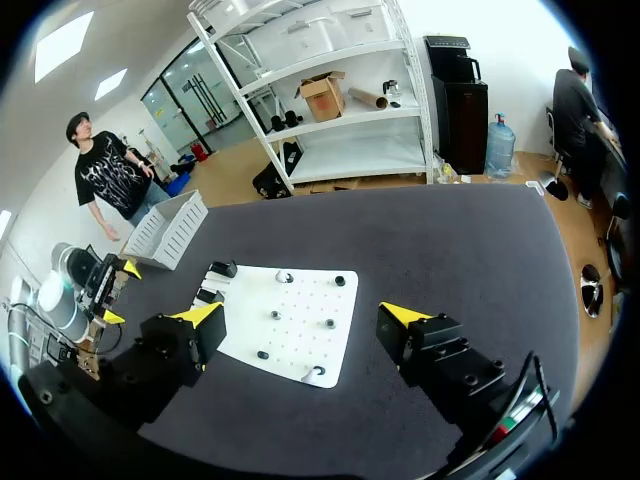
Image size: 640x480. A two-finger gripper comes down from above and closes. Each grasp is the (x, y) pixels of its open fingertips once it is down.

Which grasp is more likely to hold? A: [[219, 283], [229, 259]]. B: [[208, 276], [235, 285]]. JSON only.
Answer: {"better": "A", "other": "slips"}

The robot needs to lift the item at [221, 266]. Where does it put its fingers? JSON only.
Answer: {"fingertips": [[221, 285], [229, 258]]}

